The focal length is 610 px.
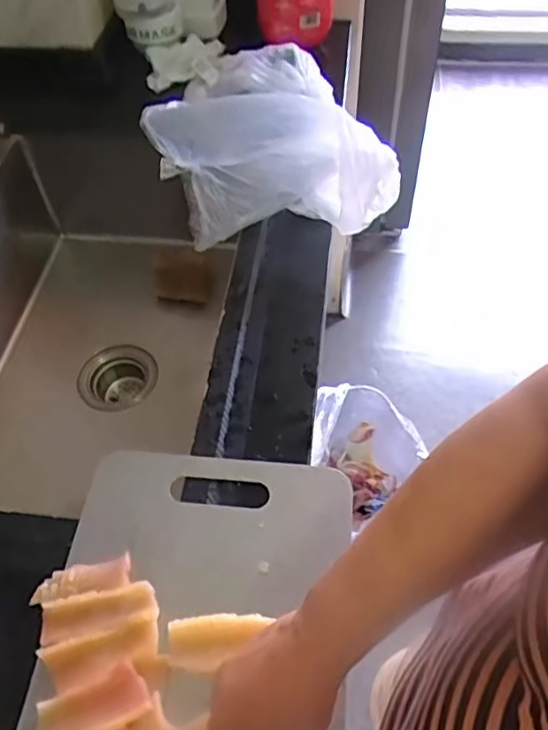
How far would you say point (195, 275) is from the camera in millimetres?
877

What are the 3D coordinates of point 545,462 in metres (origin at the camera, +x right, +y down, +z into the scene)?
(0.136, 0.048, 0.306)

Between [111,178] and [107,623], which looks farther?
[111,178]

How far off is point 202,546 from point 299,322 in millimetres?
260

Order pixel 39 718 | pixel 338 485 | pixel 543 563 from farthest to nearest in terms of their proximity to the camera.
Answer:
pixel 338 485, pixel 39 718, pixel 543 563

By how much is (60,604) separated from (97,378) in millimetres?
408

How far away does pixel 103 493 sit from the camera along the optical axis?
53.0 centimetres

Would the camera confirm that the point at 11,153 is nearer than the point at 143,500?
No

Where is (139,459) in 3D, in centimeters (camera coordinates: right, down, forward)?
(-12.1, 8.5, 55.0)

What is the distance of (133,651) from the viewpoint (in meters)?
0.459

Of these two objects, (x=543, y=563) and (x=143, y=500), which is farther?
(x=143, y=500)

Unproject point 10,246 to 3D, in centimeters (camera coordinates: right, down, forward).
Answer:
(-40.3, -18.1, 93.6)

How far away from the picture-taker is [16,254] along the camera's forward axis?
0.957m

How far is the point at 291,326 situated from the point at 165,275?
0.303 m

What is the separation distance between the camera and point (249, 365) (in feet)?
2.016

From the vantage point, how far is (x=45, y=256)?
0.989 metres

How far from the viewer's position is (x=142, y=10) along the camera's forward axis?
87.7 centimetres

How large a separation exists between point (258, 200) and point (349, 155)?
0.384 feet

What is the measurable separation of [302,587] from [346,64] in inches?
32.56

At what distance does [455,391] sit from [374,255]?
0.432 meters

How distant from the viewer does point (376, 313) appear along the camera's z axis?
63.79 inches

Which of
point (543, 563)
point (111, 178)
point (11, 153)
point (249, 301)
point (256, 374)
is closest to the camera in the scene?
point (543, 563)

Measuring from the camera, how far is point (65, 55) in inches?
36.35
